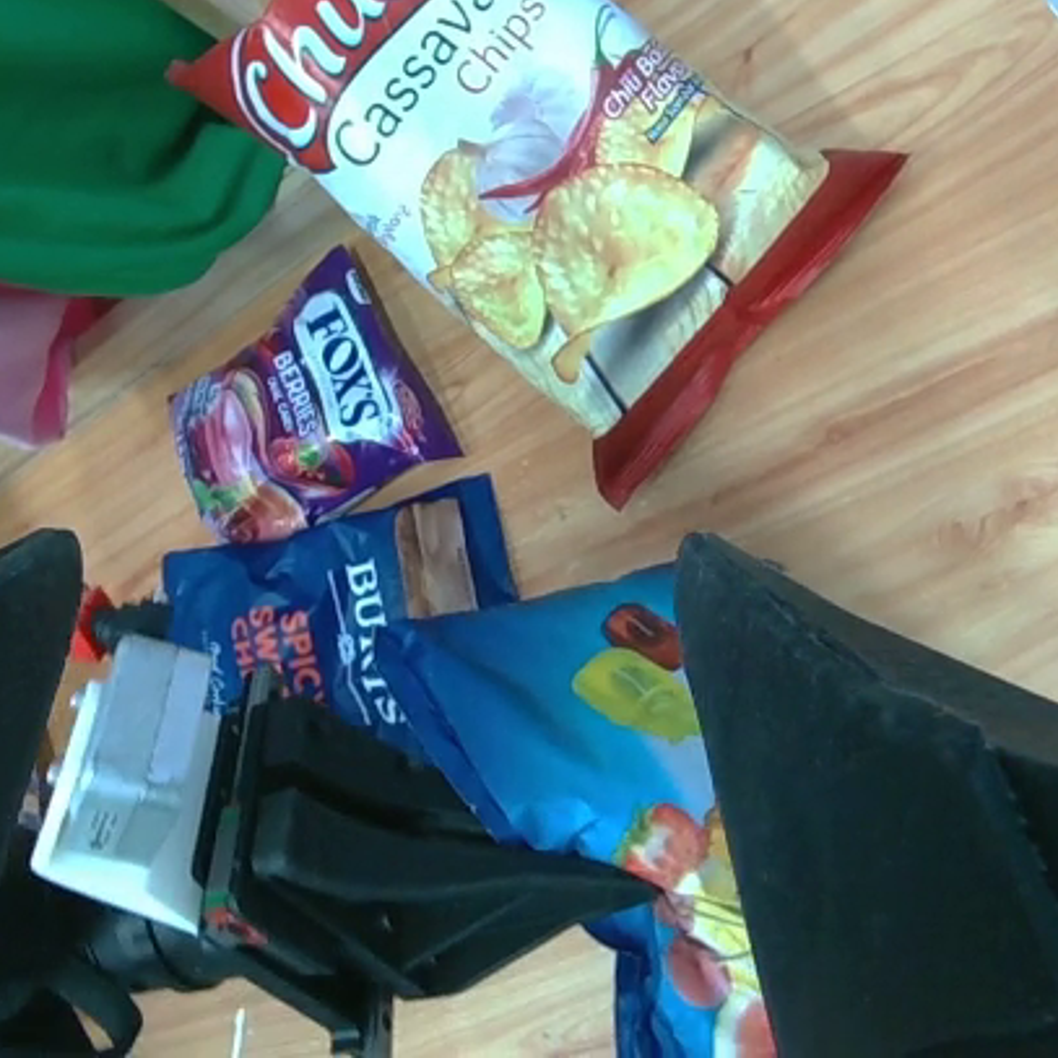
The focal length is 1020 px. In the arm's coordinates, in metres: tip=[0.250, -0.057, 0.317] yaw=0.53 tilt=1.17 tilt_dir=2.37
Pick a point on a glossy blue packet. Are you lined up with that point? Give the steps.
Glossy blue packet: at (554, 708)
Spot straight below the gripper: (805, 620)
Error right in the image ≈ -0.049 m
Error up in the image ≈ -0.029 m
Image right, in the arm's axes = (cos(yaw), sin(yaw)) = (cos(0.53), sin(0.53)) = (0.863, 0.506)
Image up, in the arm's axes = (-sin(yaw), cos(yaw)) = (-0.506, 0.863)
Move = error right * image right + error up * image up = -0.049 * (0.863, 0.506) + (-0.029) * (-0.506, 0.863) = (-0.028, -0.050) m
New position = tip + move = (0.250, -0.057) + (-0.028, -0.050) = (0.222, -0.107) m
Distance to move = sqrt((-0.028)^2 + (-0.050)^2) = 0.057 m
Lined up (within 0.02 m)? 0.057 >= 0.02, so no
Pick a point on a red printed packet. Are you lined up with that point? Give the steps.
Red printed packet: at (617, 227)
Spot straight below the gripper: (805, 620)
Error right in the image ≈ -0.041 m
Error up in the image ≈ 0.146 m
Image right, in the arm's axes = (cos(yaw), sin(yaw)) = (cos(0.53), sin(0.53)) = (0.863, 0.506)
Image up, in the arm's axes = (-sin(yaw), cos(yaw)) = (-0.506, 0.863)
Move = error right * image right + error up * image up = -0.041 * (0.863, 0.506) + 0.146 * (-0.506, 0.863) = (-0.109, 0.105) m
New position = tip + move = (0.250, -0.057) + (-0.109, 0.105) = (0.141, 0.048) m
Distance to move = sqrt((-0.109)^2 + 0.105^2) = 0.151 m
Lined up (within 0.02 m)? 0.151 >= 0.02, so no
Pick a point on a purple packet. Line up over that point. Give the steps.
Purple packet: at (323, 409)
Spot straight below the gripper: (805, 620)
Error right in the image ≈ -0.216 m
Error up in the image ≈ 0.107 m
Image right, in the arm's axes = (cos(yaw), sin(yaw)) = (cos(0.53), sin(0.53)) = (0.863, 0.506)
Image up, in the arm's axes = (-sin(yaw), cos(yaw)) = (-0.506, 0.863)
Move = error right * image right + error up * image up = -0.216 * (0.863, 0.506) + 0.107 * (-0.506, 0.863) = (-0.241, -0.017) m
New position = tip + move = (0.250, -0.057) + (-0.241, -0.017) = (0.009, -0.074) m
Distance to move = sqrt((-0.241)^2 + (-0.017)^2) = 0.242 m
Lined up before moving (within 0.02 m)? 0.242 >= 0.02, so no
